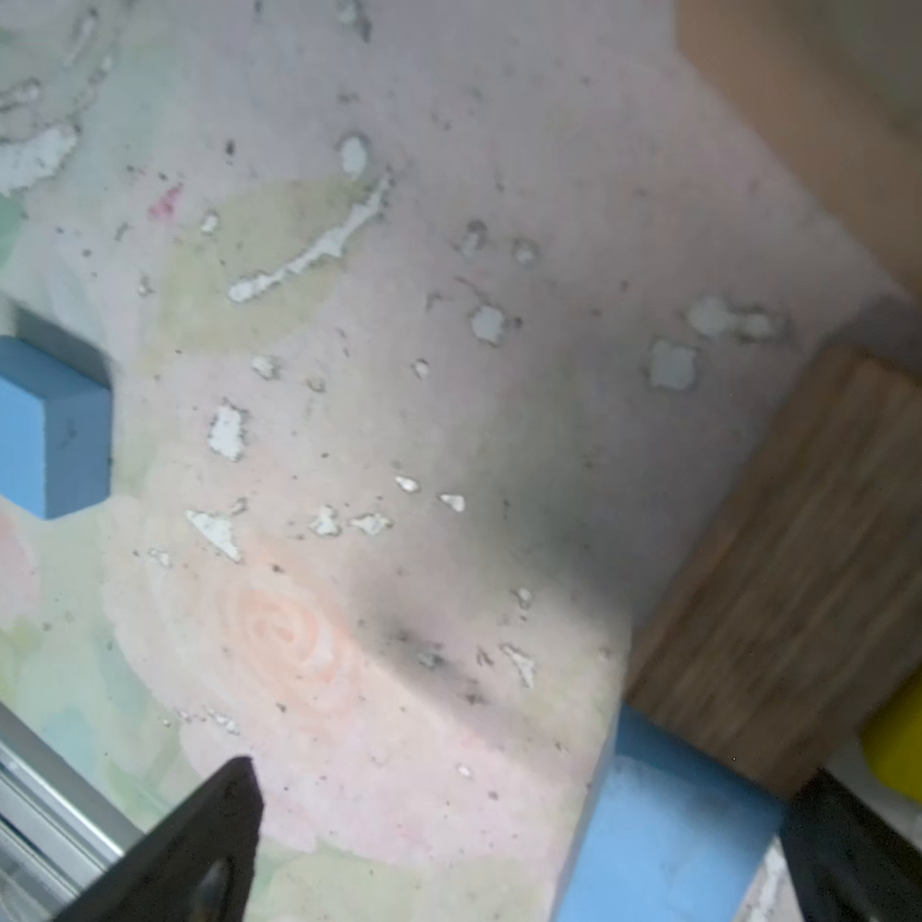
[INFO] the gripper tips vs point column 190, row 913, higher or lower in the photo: Higher.
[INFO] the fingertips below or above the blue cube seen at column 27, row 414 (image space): Below.
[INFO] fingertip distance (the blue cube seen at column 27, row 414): 118 mm.
